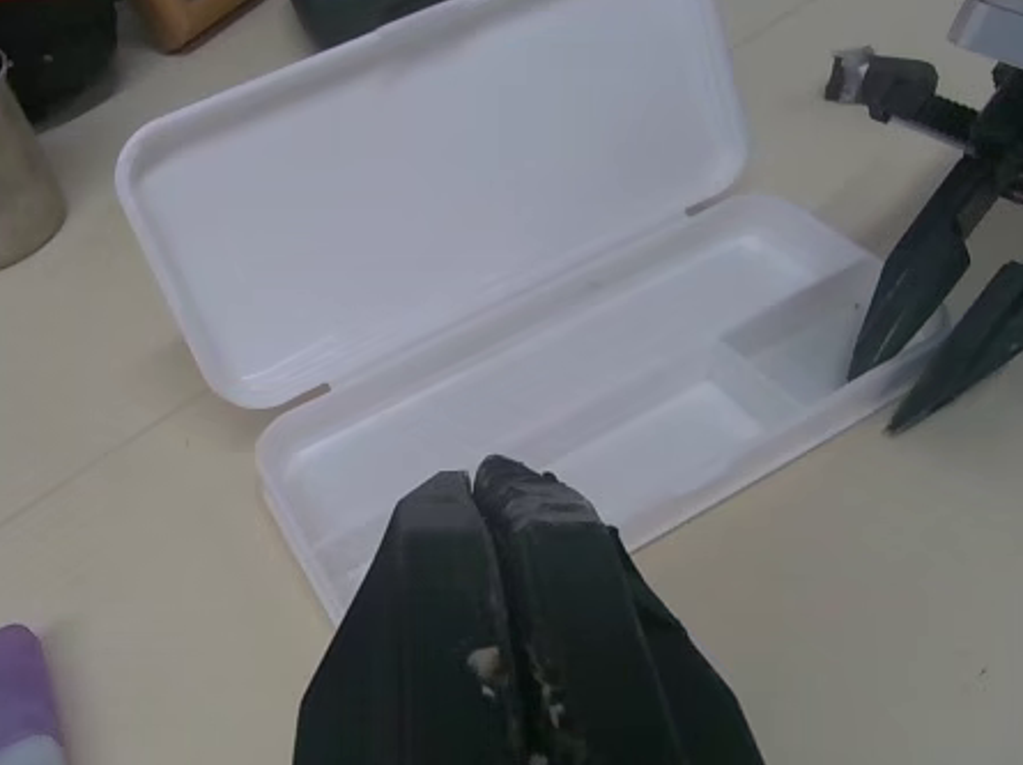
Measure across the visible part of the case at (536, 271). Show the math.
True span ≈ 17.2 cm
Edge pixels: (409, 17), (665, 529)
Span in pixels = √((665 − 409)² + (529 − 17)²) = 572 px
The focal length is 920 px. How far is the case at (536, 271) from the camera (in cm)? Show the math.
Distance = focal length × true span ÷ span in pixels = 920 × 17.2 ÷ 572 = 27.7 cm
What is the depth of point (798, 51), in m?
0.416
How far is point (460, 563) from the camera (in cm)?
7.1
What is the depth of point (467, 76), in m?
0.293
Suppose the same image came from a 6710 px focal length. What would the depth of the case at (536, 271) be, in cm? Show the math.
Distance = focal length × true span ÷ span in pixels = 6710 × 17.2 ÷ 572 = 201.8 cm
